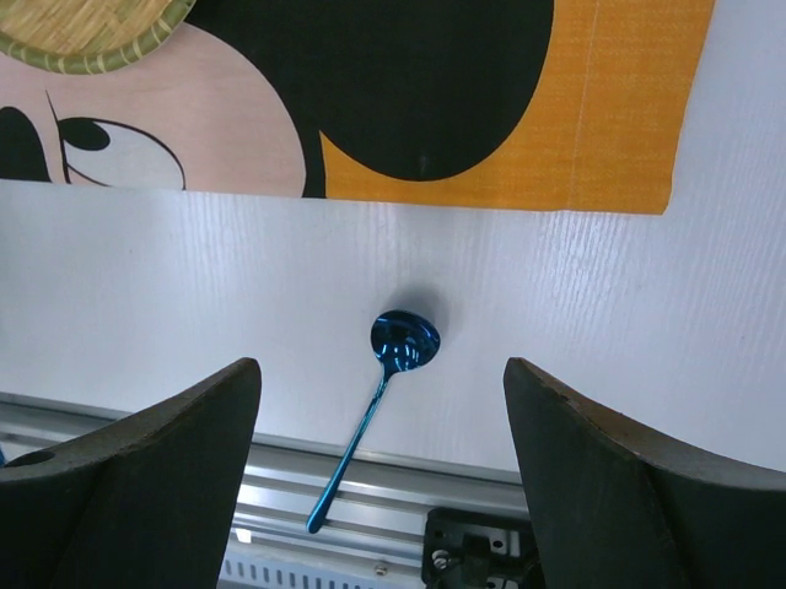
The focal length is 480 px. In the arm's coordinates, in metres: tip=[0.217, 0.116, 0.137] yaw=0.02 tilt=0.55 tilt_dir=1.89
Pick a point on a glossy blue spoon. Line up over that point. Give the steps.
Glossy blue spoon: pixel (405, 342)
Spot straight below the gripper: (424, 258)
Offset right in the picture ≈ -0.007 m
Offset up in the picture ≈ -0.044 m
Picture right, in the arm's axes = (cos(yaw), sin(yaw)) = (cos(0.02), sin(0.02)) = (1.000, 0.020)
Picture up, in the arm's axes = (-sin(yaw), cos(yaw)) = (-0.020, 1.000)
Move = offset right × picture right + offset up × picture up = -0.007 × (1.000, 0.020) + (-0.044) × (-0.020, 1.000) = (-0.006, -0.044) m
Goal = tip + move = (0.217, 0.116) + (-0.006, -0.044) = (0.211, 0.072) m
Distance to move = √((-0.006)² + (-0.044)²) = 0.044 m
Lined up before the move (within 0.02 m)? 0.044 ≥ 0.02, so no
